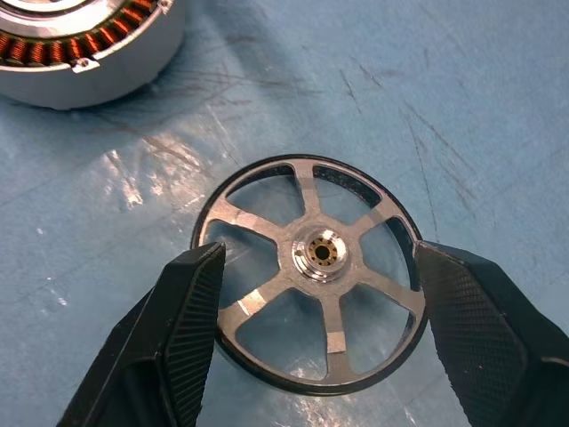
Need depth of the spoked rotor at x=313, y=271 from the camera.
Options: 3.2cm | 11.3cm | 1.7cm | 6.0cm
11.3cm
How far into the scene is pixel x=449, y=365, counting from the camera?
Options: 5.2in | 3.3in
3.3in
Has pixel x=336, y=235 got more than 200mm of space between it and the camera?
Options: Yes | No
No
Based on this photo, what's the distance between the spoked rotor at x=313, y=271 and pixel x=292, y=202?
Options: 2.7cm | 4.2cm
4.2cm
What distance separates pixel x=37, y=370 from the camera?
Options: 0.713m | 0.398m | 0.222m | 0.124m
0.124m
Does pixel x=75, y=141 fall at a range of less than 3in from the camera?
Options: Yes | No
No
